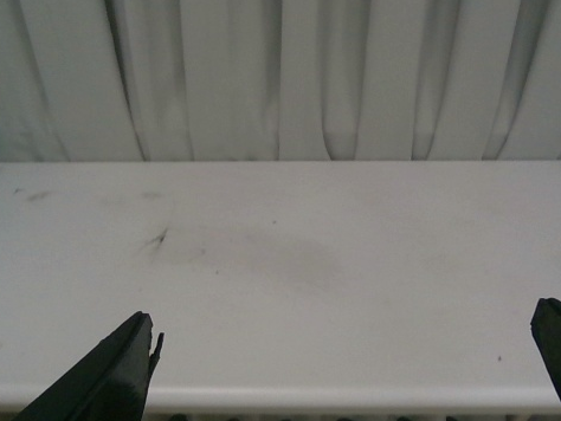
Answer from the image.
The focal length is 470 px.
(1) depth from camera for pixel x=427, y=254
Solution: That's 55.5 centimetres.
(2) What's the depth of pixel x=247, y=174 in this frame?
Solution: Looks like 74.1 centimetres.
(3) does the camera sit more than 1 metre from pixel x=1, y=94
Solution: No
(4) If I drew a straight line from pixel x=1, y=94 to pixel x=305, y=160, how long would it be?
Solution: Approximately 45.9 centimetres.
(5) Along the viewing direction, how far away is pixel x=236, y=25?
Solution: I'd say 63.4 centimetres.
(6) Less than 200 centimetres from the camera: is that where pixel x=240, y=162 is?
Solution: Yes
